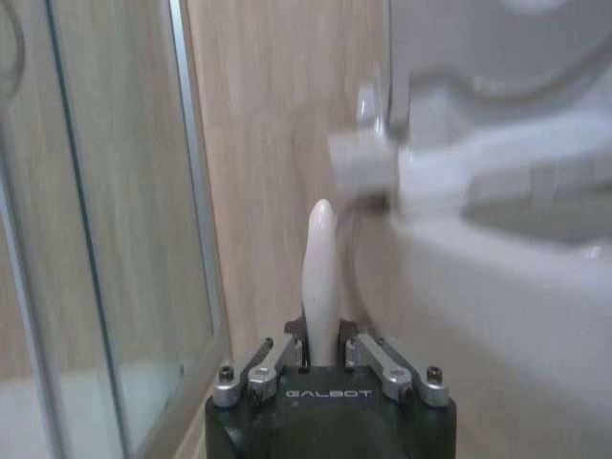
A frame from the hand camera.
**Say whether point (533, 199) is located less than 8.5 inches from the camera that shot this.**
No.

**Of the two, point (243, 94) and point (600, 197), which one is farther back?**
Point (243, 94).

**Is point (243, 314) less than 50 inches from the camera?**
Yes.

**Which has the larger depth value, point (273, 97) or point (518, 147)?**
Point (273, 97).

